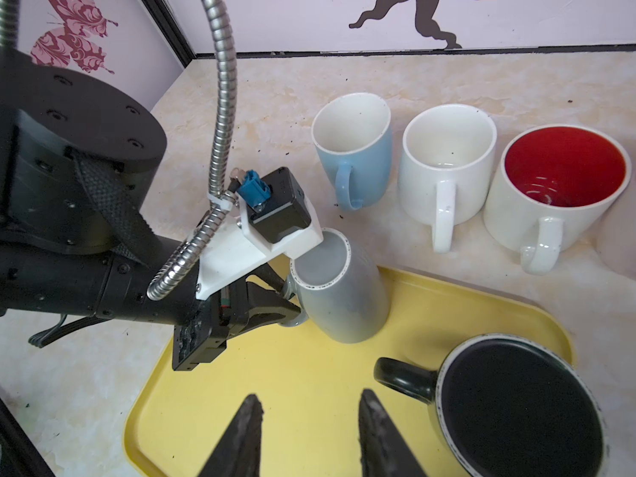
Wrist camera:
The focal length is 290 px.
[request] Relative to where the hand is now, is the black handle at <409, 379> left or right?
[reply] That's right.
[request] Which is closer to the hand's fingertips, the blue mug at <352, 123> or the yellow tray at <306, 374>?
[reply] Nearer: the yellow tray
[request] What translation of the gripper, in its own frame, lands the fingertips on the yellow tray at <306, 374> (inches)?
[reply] Using the gripper's own axes, the move from the fingertips to the yellow tray at <306, 374> is 0.2 inches to the left, 6.0 inches down and 5.8 inches forward.
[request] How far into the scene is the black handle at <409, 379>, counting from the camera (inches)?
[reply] Maybe 7.7 inches.
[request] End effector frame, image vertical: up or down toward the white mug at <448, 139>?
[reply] Up in the wrist-cam view.
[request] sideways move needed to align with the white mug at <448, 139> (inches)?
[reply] Probably 5.8 inches to the right.
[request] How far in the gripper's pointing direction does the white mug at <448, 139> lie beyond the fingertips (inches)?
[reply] Around 10.3 inches forward.
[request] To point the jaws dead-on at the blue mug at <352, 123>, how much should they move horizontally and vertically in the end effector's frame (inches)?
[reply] The sideways and vertical offset from the gripper's axis to the blue mug at <352, 123> is 1.8 inches to the right and 2.3 inches up.
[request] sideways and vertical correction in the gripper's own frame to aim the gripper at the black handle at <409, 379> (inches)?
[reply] Go 2.6 inches to the right and 3.0 inches down.
